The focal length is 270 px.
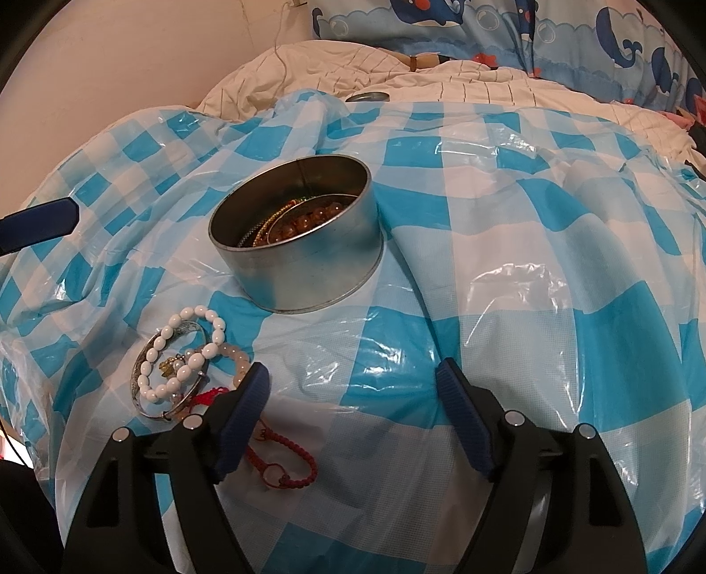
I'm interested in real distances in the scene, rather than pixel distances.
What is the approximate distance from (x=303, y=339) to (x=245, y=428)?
5.7 cm

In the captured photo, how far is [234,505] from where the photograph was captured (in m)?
0.074

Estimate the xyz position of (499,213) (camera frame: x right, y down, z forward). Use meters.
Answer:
(0.085, -0.044, 0.141)

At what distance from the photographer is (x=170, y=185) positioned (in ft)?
1.145

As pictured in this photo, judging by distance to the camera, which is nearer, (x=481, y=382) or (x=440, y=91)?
(x=481, y=382)

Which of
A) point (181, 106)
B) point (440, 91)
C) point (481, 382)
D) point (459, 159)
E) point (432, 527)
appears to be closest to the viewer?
point (432, 527)

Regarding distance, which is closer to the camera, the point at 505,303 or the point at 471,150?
the point at 505,303

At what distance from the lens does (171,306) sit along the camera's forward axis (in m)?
0.162

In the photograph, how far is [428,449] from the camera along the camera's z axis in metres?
0.083

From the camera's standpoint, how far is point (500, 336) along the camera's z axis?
3.53 inches

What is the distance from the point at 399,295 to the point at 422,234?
3.4 centimetres

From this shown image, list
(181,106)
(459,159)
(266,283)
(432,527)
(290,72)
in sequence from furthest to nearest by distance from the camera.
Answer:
(290,72) → (181,106) → (459,159) → (266,283) → (432,527)

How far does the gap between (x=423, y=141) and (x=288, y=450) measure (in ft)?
0.901

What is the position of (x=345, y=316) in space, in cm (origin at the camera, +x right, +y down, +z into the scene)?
(-0.4, 1.4, 13.2)

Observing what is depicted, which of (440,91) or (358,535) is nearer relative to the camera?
(358,535)

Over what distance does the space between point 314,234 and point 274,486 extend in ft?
0.340

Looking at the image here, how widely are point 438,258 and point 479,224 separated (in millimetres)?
41

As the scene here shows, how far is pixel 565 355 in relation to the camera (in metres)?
0.078

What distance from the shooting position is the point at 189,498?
4.1 centimetres

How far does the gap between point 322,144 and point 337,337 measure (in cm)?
24.6

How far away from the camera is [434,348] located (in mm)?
110

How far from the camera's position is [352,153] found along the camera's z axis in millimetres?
254

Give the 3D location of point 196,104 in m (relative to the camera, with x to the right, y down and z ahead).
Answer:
(-0.444, -0.529, 0.566)
